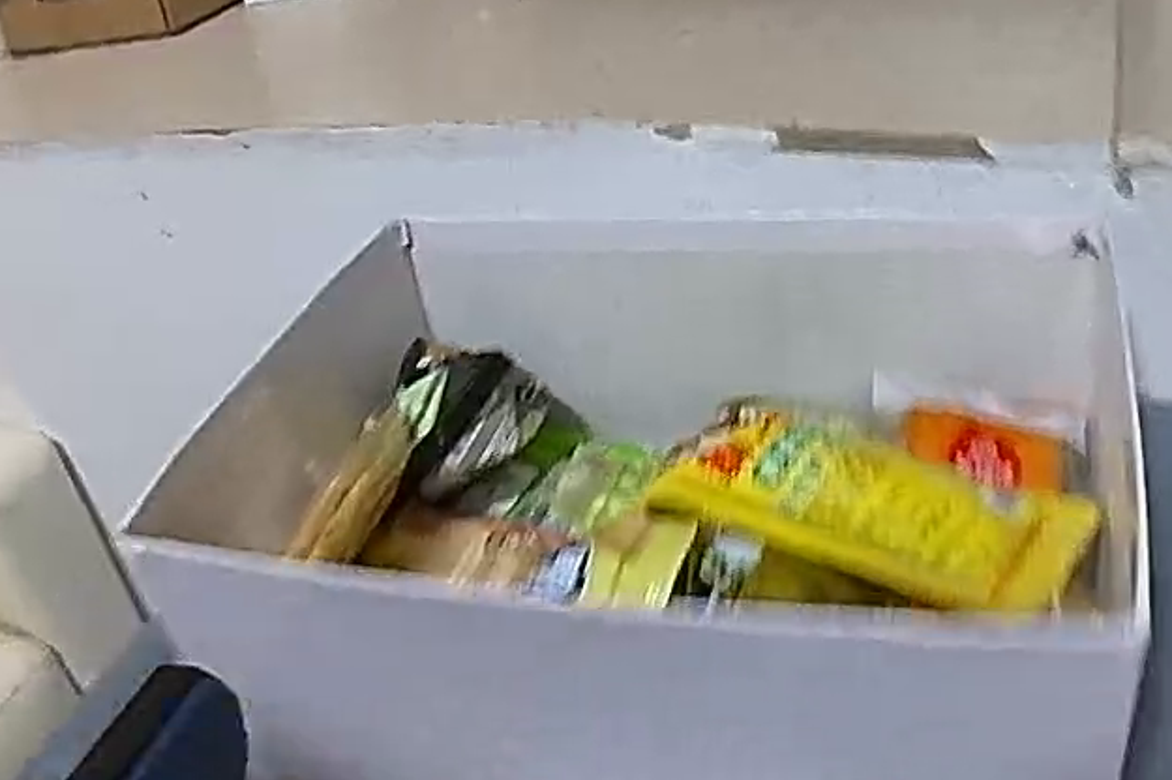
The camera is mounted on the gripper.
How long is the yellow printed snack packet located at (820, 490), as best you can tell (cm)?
12.0
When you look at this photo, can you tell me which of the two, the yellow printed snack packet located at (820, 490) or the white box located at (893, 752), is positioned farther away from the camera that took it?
yellow printed snack packet
